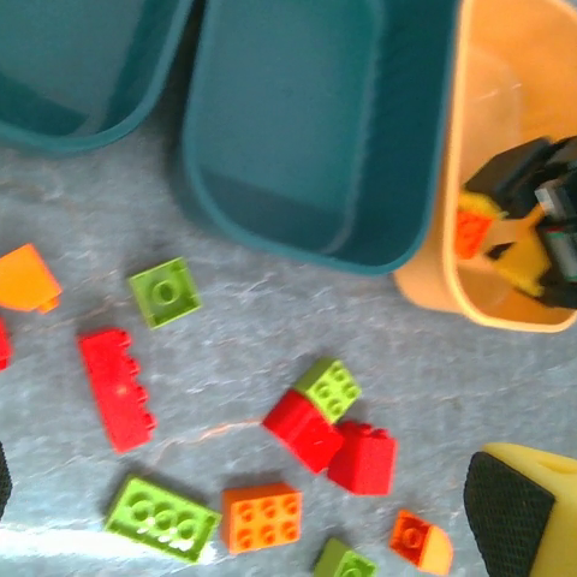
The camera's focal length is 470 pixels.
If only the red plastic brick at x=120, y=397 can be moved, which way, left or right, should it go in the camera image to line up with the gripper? right
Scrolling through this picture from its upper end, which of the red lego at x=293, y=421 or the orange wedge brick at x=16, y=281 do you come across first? the orange wedge brick
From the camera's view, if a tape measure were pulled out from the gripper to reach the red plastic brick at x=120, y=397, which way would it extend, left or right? left
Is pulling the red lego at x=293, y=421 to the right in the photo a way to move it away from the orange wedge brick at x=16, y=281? yes
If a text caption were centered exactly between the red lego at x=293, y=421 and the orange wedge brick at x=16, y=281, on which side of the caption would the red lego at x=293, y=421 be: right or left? right
